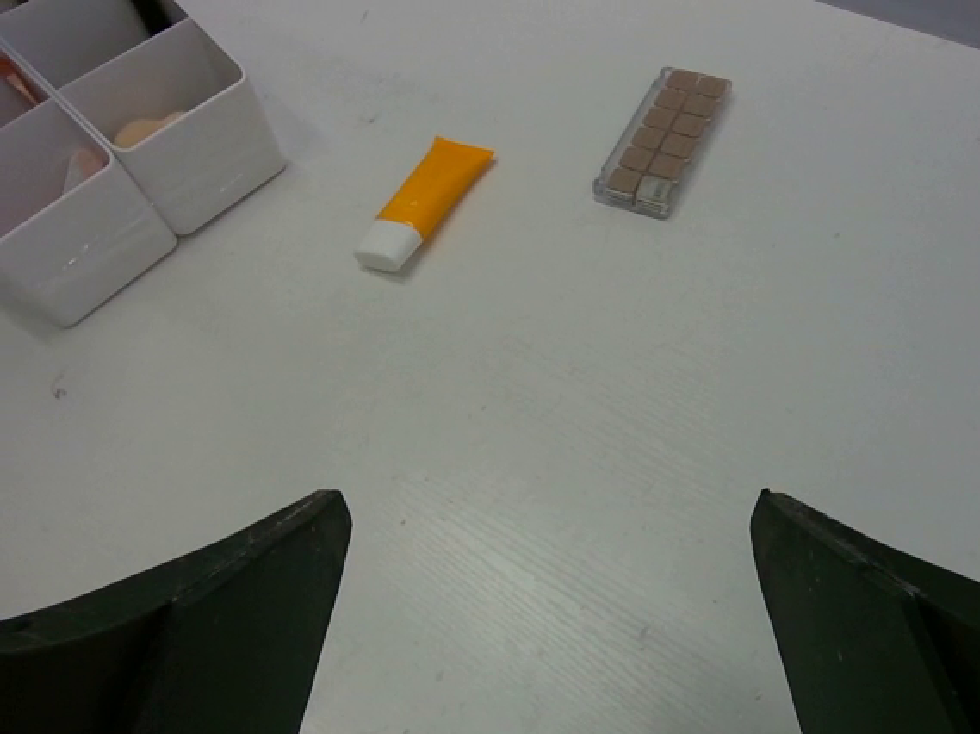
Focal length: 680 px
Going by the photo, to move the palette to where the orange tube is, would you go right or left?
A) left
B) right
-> A) left
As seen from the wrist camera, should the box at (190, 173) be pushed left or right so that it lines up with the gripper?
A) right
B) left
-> A) right
